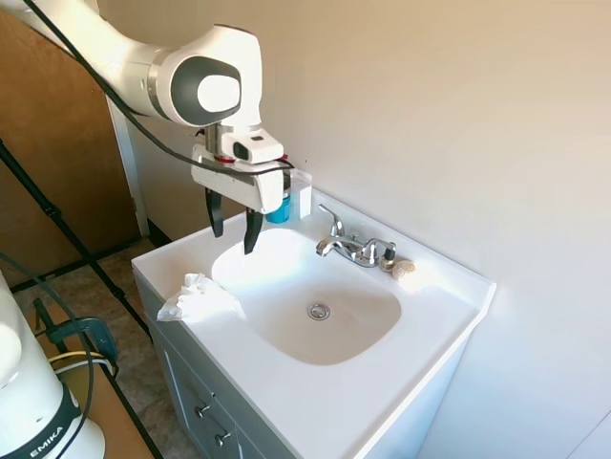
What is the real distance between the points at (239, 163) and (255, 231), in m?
0.124
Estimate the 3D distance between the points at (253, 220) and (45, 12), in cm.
35.9
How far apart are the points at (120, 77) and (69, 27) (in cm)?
8.0
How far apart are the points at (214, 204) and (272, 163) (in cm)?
16.3
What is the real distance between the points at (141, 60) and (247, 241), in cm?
30.5
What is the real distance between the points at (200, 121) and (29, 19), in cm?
19.2
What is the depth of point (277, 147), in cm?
56.7
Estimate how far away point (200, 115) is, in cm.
47.7
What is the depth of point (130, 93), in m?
0.500
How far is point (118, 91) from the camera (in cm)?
50.8
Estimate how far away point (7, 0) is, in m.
0.317
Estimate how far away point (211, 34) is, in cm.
49.7
